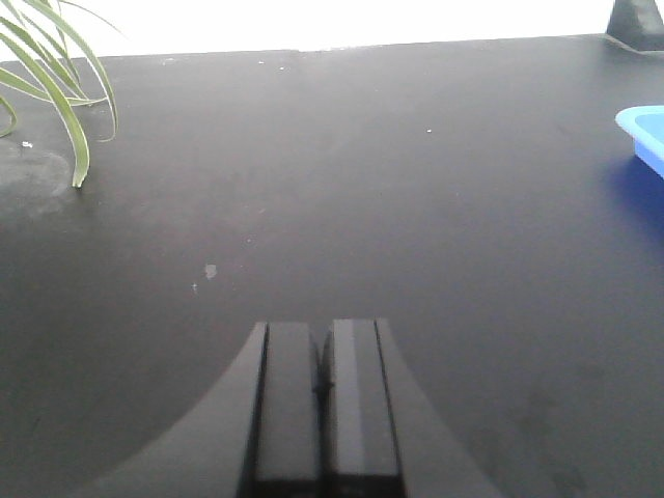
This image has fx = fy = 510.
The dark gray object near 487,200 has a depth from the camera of 16.1 inches.
